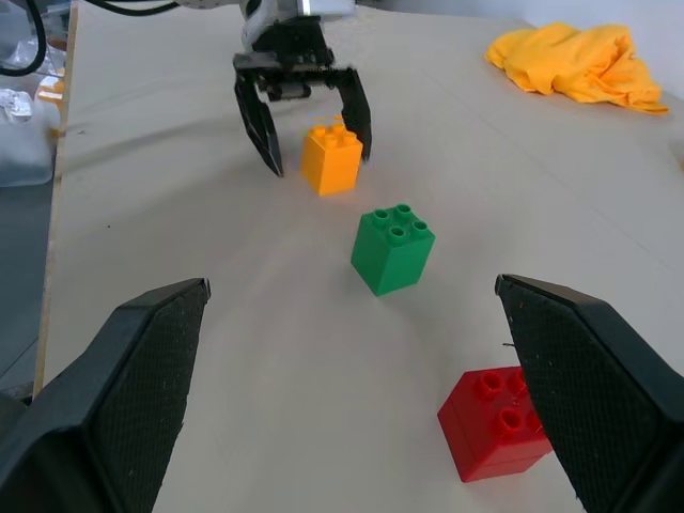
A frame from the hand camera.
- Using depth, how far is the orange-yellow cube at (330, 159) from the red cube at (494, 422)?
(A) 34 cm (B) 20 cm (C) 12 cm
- B
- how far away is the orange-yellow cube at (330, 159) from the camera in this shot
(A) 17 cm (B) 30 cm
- B
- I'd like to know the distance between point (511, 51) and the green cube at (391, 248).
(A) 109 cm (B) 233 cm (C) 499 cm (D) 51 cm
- D
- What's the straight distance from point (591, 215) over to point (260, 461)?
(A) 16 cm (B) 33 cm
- B
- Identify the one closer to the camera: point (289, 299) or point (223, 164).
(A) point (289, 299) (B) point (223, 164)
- A
